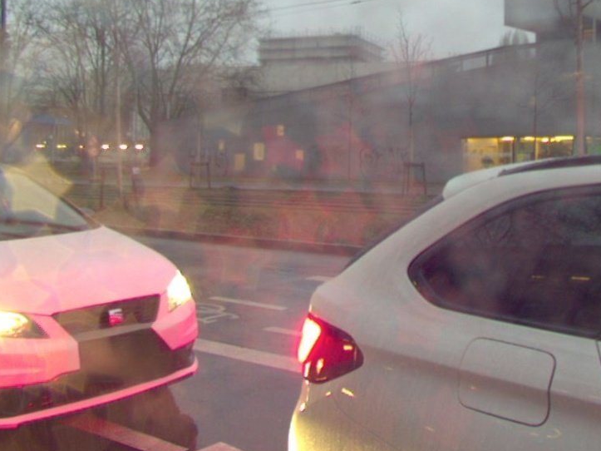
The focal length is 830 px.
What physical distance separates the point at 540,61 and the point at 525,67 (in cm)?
97

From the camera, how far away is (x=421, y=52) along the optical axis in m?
25.2

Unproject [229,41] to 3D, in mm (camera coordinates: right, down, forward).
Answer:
(-6845, -17235, 78939)

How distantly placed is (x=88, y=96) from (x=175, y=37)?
1493 centimetres

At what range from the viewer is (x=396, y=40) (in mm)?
25290

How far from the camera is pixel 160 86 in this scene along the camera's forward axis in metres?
74.8

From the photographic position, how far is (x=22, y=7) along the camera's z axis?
7541 centimetres

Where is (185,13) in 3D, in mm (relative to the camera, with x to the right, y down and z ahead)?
(-10560, -19052, 76109)

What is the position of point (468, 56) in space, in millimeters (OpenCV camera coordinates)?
(9494, -9236, 45688)

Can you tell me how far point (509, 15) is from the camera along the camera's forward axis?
144ft

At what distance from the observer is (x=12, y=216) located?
21.3 ft

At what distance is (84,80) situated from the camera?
6664 cm

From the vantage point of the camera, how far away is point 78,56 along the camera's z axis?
2604 inches

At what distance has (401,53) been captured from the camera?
25225 mm
